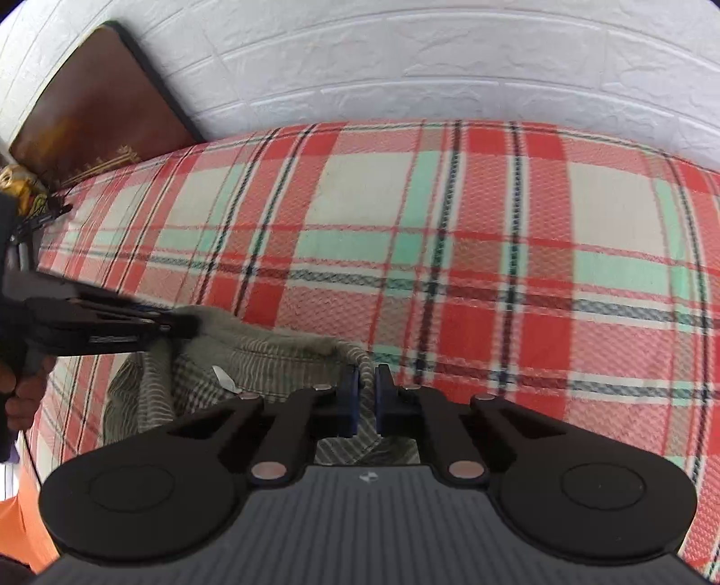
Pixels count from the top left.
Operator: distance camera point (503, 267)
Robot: 19.2 cm
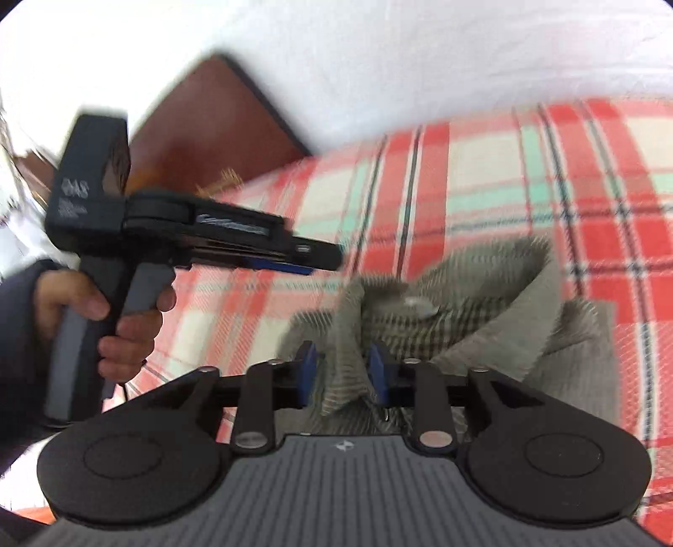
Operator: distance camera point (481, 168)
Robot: 26.0 cm
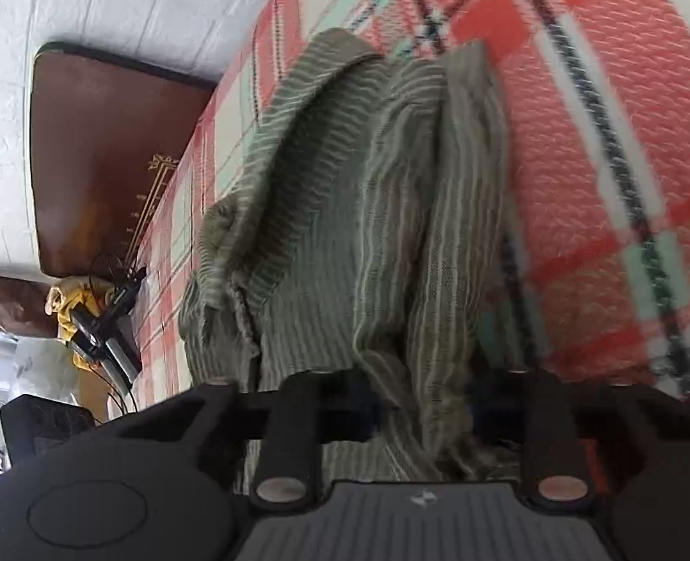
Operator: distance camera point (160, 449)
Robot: 6.8 cm
